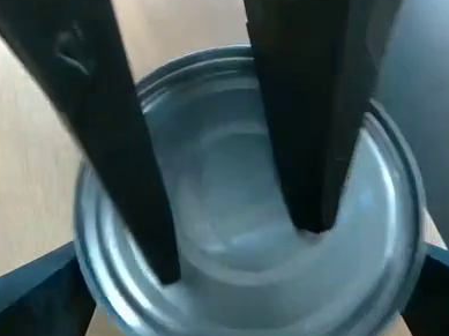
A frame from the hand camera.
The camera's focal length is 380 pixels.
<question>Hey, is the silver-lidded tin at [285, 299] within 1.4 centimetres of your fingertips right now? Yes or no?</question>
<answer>No.</answer>
